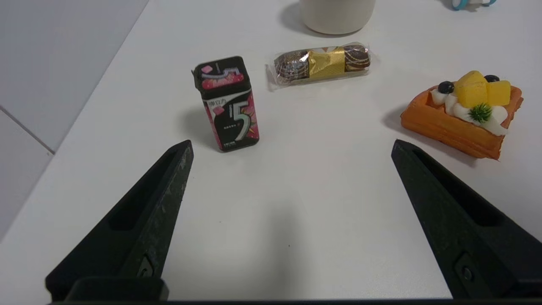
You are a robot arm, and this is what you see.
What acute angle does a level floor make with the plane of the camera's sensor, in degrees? 38°
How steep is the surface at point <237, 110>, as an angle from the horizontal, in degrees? 88°
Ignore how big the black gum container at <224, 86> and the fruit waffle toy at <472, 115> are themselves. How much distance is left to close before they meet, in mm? 138 millimetres
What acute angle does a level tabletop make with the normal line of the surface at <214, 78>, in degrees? 90°
